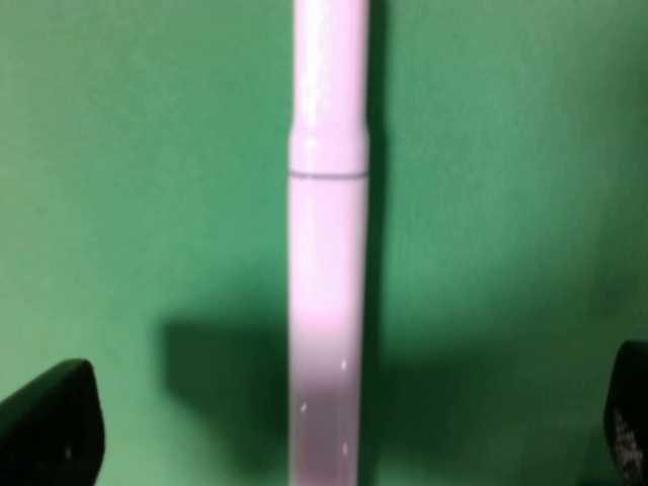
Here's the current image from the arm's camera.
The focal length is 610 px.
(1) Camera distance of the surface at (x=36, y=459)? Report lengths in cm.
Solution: around 9.6 cm
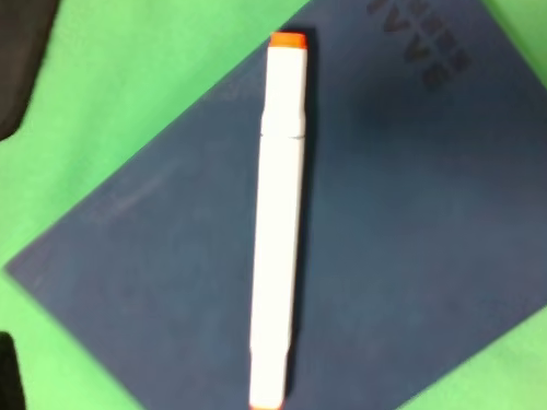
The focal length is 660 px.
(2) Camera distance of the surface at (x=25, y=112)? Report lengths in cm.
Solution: around 28.4 cm
